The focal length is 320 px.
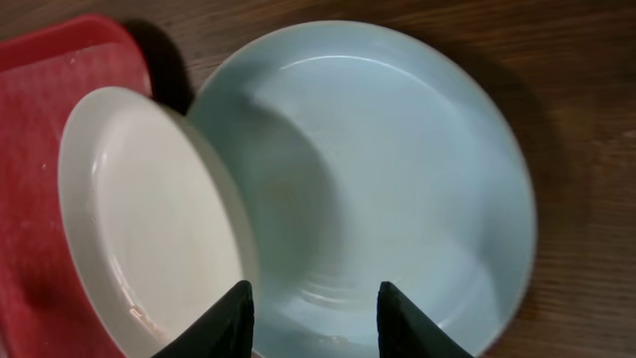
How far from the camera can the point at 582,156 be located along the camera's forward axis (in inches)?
5.36

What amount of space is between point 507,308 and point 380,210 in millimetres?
68

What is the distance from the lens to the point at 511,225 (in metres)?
0.13

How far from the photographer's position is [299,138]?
0.573ft

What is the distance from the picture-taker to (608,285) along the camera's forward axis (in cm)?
14.1

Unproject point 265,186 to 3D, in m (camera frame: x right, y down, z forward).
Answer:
(-0.028, 0.005, 0.186)

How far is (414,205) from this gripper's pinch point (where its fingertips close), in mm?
84

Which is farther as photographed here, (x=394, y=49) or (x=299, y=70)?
(x=299, y=70)

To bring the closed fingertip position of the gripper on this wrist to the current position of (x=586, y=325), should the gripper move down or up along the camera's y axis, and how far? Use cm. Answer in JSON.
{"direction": "down", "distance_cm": 3.3}

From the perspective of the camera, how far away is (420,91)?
5.35 inches

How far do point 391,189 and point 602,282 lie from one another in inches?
3.94

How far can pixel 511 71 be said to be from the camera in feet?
0.46

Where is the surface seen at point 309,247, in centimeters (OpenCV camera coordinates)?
(-0.3, 3.9, 18.4)

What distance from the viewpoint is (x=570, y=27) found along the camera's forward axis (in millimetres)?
130

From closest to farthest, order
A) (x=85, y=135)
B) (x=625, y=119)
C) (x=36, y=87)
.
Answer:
(x=625, y=119) → (x=85, y=135) → (x=36, y=87)

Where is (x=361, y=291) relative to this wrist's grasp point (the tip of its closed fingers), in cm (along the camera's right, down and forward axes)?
(2.5, 2.8, 8.2)

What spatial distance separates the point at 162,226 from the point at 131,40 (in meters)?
0.11

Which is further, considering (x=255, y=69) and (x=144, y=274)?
(x=144, y=274)

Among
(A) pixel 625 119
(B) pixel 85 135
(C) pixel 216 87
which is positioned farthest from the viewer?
(B) pixel 85 135

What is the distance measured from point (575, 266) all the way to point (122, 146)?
0.25 metres

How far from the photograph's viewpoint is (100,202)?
0.23 metres

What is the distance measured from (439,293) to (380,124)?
88mm

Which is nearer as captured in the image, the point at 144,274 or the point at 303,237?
the point at 303,237

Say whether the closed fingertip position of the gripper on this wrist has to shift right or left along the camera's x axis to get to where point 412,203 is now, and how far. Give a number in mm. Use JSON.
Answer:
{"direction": "right", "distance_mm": 49}

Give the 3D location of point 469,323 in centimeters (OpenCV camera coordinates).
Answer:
(7.0, 6.6, 14.4)

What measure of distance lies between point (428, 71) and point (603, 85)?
0.235ft

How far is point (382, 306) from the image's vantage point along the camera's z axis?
0.09 metres
